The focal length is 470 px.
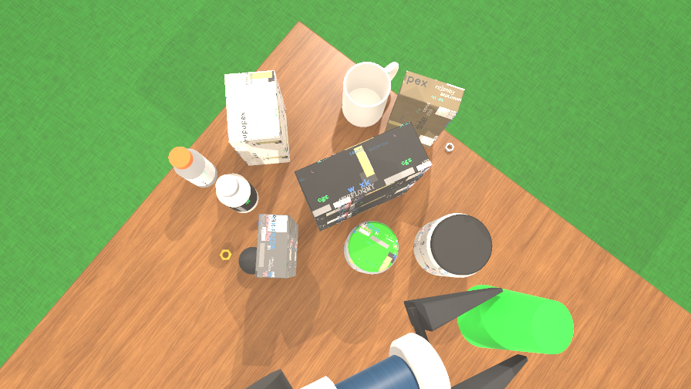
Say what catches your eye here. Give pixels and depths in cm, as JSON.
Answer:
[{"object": "cup", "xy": [518, 323], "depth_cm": 45.4}, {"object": "mug", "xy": [366, 91], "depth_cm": 80.6}, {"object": "box", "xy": [363, 175], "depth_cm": 56.4}]

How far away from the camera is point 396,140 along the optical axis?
0.572m

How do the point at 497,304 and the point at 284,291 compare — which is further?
the point at 284,291

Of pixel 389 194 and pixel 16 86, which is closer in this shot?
pixel 389 194

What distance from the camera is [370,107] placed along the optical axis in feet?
2.307

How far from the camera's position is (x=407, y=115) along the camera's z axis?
681 millimetres

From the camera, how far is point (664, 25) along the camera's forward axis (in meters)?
1.592

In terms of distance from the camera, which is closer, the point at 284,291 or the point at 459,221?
the point at 459,221

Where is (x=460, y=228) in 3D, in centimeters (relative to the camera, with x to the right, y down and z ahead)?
(15.7, 4.7, 64.4)

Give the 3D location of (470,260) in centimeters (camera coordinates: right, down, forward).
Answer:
(16.8, 8.9, 63.8)

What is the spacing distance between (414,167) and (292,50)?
37.4cm

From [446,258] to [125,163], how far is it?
46.74 inches

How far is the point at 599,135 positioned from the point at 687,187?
32.0 cm

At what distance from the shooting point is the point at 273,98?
644 mm

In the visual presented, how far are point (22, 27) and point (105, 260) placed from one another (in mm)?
1205

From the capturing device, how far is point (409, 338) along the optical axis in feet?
1.465

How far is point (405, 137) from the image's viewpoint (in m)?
0.573

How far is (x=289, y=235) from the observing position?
2.047ft
